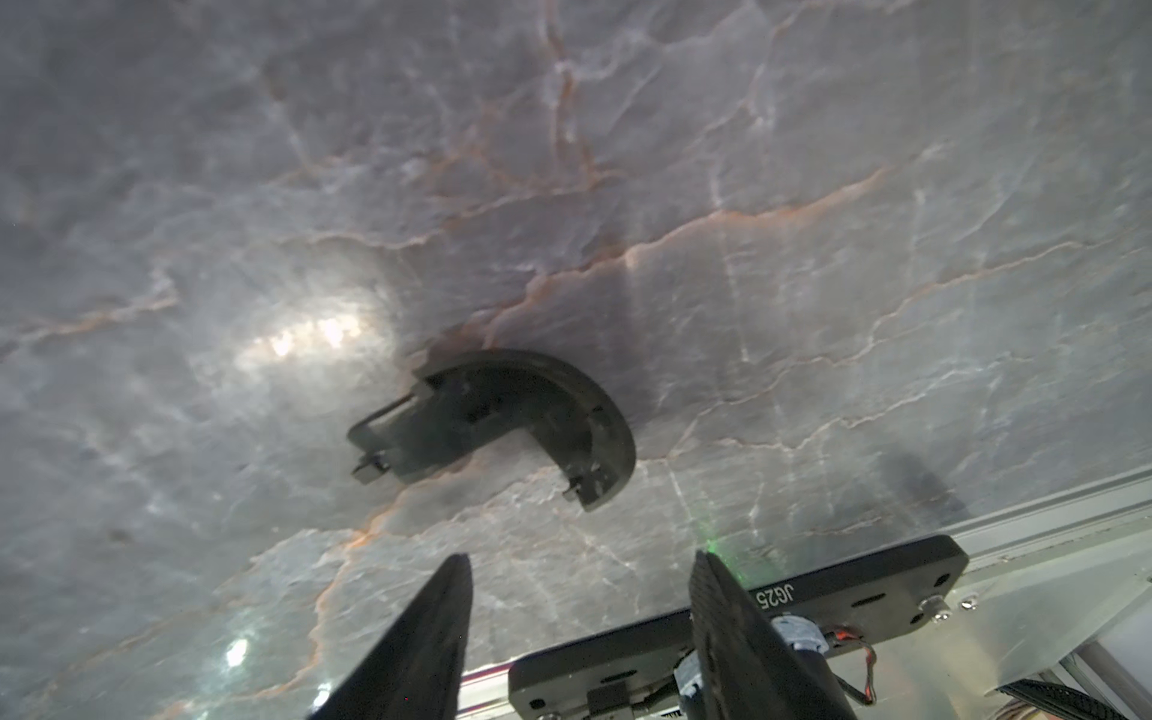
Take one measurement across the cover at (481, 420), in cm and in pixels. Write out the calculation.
Real size ≈ 5.8 cm
Edge pixels: (381, 408), (634, 440)
Size in pixels = √((634 - 381)² + (440 - 408)²) = 255 px
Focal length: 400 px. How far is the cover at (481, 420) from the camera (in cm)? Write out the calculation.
Distance from the camera = focal length · real size / size in pixels = 400 · 5.8 / 255 = 9.1 cm
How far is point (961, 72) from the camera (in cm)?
6.9
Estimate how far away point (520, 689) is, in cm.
15.3
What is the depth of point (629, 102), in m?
0.062
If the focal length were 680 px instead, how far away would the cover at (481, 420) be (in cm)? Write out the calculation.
Distance from the camera = focal length · real size / size in pixels = 680 · 5.8 / 255 = 15.5 cm
